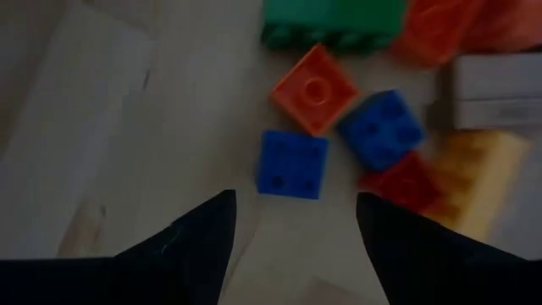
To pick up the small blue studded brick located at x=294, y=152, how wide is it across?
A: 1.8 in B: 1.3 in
B
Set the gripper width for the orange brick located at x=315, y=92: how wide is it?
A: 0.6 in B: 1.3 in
B
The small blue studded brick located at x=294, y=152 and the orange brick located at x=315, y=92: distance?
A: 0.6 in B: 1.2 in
B
